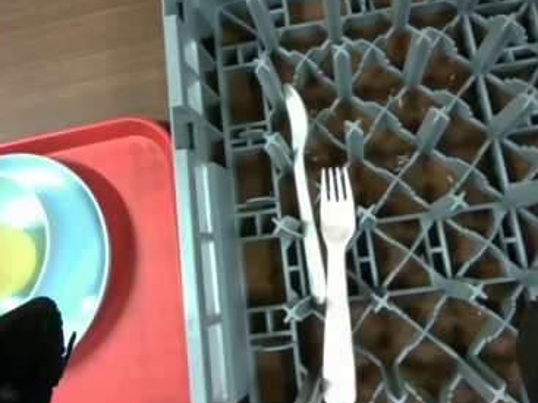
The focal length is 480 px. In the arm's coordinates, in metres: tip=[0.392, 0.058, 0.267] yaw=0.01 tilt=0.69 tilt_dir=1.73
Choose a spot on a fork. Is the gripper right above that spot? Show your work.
Fork: pixel (334, 268)
Where the gripper would land: (333, 286)
Offset right in the picture ≈ 0.002 m
Offset up in the picture ≈ 0.012 m
Picture right, in the arm's axes = (cos(yaw), sin(yaw)) = (cos(0.01), sin(0.01)) = (1.000, 0.010)
Picture up, in the arm's axes = (-sin(yaw), cos(yaw)) = (-0.010, 1.000)
Move = offset right × picture right + offset up × picture up = 0.002 × (1.000, 0.010) + 0.012 × (-0.010, 1.000) = (0.002, 0.012) m
Target = tip + move = (0.392, 0.058) + (0.002, 0.012) = (0.394, 0.070) m
Distance to move = √(0.002² + 0.012²) = 0.012 m
Lined up (within 0.02 m)? 0.012 < 0.02, so yes
